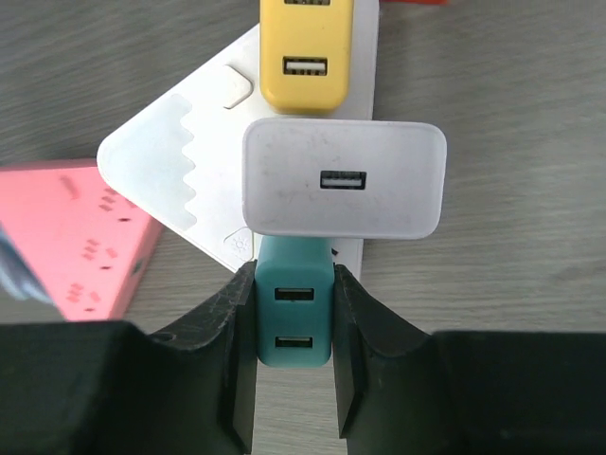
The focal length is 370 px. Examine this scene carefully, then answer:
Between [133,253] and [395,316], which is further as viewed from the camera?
[133,253]

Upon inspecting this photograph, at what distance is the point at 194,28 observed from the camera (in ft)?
0.721

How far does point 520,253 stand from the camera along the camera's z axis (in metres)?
0.190

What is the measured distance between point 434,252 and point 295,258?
11.1 centimetres

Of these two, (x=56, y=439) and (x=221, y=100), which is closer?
(x=56, y=439)

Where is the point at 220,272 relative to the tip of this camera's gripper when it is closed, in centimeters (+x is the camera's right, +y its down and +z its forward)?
(-5.6, 1.3, 10.8)

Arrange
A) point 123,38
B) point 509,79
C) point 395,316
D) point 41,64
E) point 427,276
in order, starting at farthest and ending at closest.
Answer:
point 41,64, point 123,38, point 427,276, point 509,79, point 395,316

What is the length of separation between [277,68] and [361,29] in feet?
0.169

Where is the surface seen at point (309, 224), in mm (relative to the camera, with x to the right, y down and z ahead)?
(1, -1, 101)

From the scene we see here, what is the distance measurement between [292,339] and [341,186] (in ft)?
0.179

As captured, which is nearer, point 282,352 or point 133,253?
point 282,352

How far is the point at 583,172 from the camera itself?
17.3 centimetres

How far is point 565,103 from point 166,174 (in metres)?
0.182

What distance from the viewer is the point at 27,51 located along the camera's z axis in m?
0.266

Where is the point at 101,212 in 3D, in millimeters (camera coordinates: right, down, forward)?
(-129, -9, 235)

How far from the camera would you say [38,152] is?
0.288m

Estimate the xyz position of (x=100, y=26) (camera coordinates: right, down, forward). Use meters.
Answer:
(-0.134, -0.132, 0.240)

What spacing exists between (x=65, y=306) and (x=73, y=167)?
10.8 cm

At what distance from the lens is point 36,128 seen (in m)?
0.282

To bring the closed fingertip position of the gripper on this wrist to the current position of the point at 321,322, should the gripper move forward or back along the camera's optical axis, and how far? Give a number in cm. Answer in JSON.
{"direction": "back", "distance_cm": 2.9}

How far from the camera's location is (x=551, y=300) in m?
0.191

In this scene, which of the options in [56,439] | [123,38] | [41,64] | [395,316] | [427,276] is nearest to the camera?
[56,439]

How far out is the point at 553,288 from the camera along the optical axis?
18.9cm

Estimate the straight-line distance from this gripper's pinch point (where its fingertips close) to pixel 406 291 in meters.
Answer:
0.093

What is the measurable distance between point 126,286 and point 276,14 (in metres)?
0.224

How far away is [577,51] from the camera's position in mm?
162

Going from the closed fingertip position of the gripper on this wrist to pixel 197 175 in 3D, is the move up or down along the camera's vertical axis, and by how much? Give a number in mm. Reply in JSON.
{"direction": "up", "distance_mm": 39}
